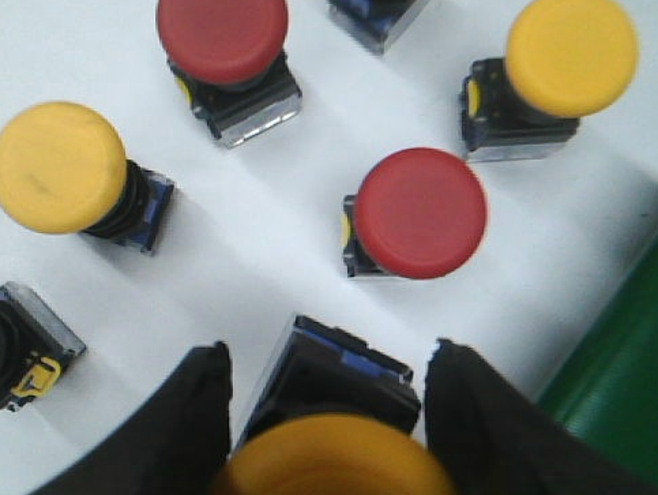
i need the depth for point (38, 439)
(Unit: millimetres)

I'd estimate 255 mm.

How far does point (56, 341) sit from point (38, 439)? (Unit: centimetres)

It comes to 4.7 cm.

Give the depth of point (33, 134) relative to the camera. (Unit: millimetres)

Maybe 192 mm.

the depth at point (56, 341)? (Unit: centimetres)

Around 23.4 cm.

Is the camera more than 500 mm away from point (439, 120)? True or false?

false

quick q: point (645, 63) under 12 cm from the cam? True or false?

false

